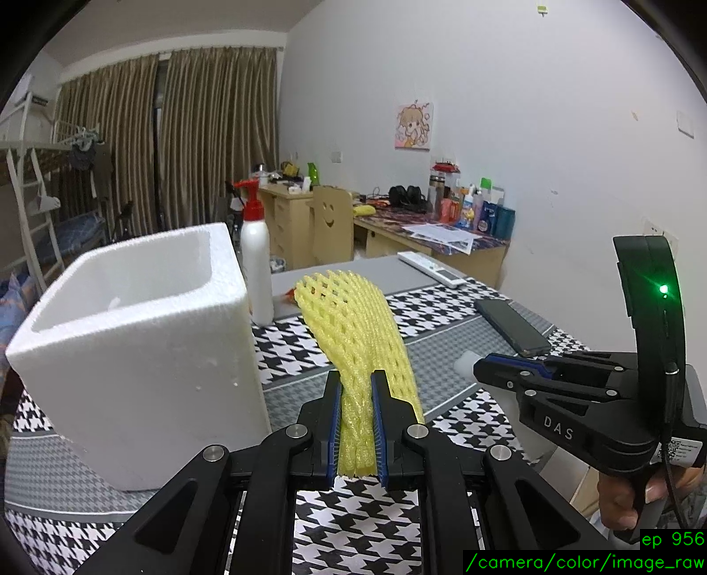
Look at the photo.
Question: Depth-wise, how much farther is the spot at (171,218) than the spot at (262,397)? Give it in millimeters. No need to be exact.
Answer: 2690

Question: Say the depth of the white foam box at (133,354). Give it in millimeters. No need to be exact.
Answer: 99

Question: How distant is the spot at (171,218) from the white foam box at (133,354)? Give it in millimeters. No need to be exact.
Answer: 3799

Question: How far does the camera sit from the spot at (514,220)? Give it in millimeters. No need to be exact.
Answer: 1049

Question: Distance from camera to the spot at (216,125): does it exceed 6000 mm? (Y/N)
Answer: N

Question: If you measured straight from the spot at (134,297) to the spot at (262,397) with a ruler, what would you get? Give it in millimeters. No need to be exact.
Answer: 190

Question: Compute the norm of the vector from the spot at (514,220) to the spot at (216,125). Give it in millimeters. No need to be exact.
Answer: 3570

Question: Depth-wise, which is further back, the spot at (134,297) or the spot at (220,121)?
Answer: spot at (220,121)

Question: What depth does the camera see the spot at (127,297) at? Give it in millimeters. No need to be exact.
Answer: 208

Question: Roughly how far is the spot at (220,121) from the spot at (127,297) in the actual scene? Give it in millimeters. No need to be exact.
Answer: 3736

